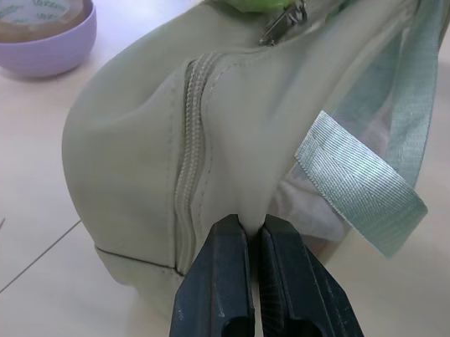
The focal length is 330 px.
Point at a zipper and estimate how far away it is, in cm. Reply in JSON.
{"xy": [199, 68], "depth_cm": 9.6}
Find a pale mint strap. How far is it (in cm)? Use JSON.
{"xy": [367, 192], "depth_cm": 10.3}
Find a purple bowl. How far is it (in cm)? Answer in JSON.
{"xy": [51, 56], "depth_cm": 33.6}
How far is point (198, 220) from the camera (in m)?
0.113
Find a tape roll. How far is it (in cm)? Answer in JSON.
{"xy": [2, 20], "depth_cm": 33.7}
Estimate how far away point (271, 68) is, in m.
0.095
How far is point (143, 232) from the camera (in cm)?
12.7
